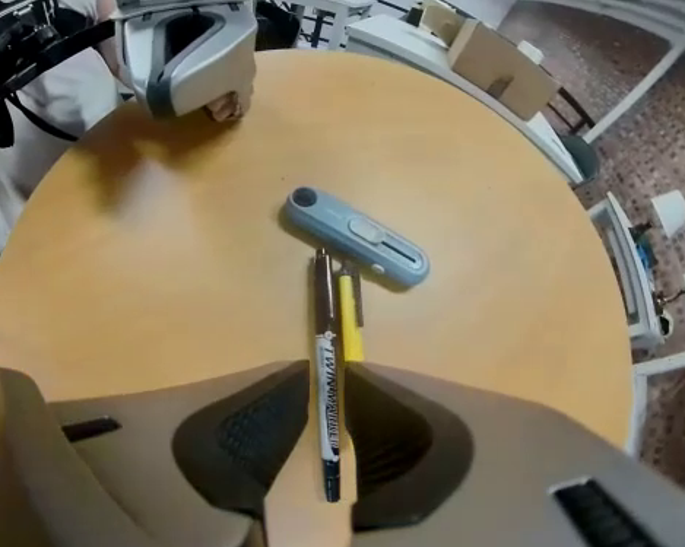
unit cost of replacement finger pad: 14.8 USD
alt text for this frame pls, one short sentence A gripper's view of a round table with a marker, a yellow item and a blue-grey cutter on it.
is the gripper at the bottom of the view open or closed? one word Closed
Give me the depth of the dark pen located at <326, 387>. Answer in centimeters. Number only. 11.7
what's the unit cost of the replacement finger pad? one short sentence The replacement finger pad costs 14.8 USD per unit.
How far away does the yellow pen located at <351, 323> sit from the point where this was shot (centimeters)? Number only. 13.0
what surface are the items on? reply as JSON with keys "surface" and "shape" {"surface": "table", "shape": "round"}
